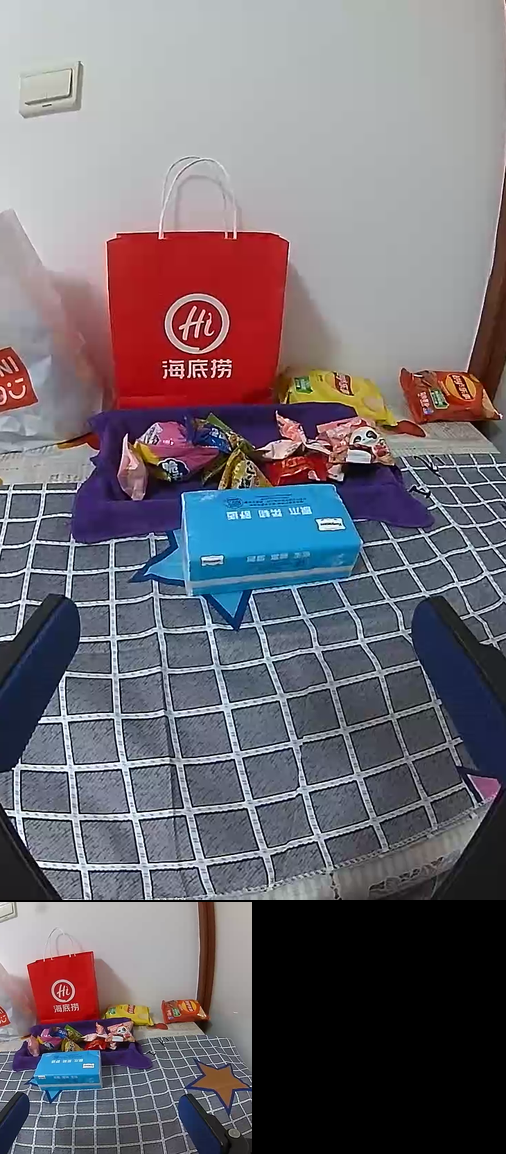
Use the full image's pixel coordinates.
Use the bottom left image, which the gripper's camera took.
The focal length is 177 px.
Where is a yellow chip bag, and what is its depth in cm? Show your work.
Pixel: (128, 1013)
Edge pixels: (104, 1012), (150, 1016)
Size in the image = √((150 − 104)² + (1016 − 1012)²) = 46 px
True size ≈ 17.2 cm
Distance = focal length × true size / size in the image = 177 × 17.2 / 46 = 66.2 cm
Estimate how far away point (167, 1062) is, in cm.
46.2
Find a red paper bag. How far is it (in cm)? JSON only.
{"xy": [65, 989], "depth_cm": 58.5}
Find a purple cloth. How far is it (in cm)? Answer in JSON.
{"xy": [129, 1058], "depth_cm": 46.2}
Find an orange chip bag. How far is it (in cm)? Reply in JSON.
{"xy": [182, 1011], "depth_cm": 65.4}
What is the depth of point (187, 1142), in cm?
26.6
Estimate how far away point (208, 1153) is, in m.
0.07
